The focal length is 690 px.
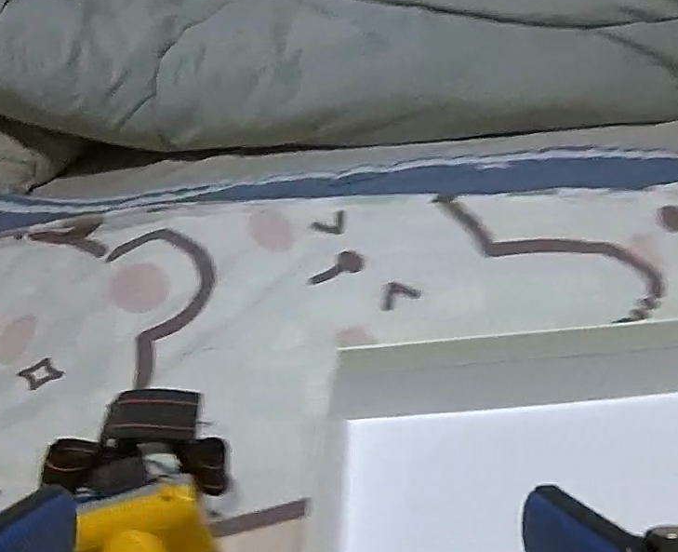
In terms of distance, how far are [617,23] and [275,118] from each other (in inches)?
14.43

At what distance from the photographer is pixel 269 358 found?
1.384ft

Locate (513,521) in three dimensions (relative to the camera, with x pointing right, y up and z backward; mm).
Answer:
(84, -115, -307)

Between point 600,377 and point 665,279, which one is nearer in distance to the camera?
point 600,377

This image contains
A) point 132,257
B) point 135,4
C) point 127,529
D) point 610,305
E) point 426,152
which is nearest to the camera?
point 127,529

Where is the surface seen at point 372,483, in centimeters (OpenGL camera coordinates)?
(1.7, -10.4, -33.7)

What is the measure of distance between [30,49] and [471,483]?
0.602m

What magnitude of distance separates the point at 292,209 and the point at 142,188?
0.233m

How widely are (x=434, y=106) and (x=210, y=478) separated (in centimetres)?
45.2

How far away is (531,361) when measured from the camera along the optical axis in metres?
0.353

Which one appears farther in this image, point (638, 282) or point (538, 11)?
point (538, 11)

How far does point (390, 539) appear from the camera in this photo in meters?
0.309

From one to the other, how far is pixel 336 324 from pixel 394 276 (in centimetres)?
5.5

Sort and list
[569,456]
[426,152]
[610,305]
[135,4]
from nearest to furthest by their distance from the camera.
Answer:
1. [569,456]
2. [610,305]
3. [426,152]
4. [135,4]

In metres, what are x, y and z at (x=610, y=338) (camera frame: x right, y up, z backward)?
(0.143, -0.031, -0.345)

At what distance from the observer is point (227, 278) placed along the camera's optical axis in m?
0.477

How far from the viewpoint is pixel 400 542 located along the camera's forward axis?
307mm

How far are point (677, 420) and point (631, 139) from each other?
372 millimetres

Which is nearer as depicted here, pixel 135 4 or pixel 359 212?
pixel 359 212

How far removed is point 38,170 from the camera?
715 mm

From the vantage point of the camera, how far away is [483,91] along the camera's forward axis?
650 millimetres

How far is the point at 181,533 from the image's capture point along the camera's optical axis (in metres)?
0.293

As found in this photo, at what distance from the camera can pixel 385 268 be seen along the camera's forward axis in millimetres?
468
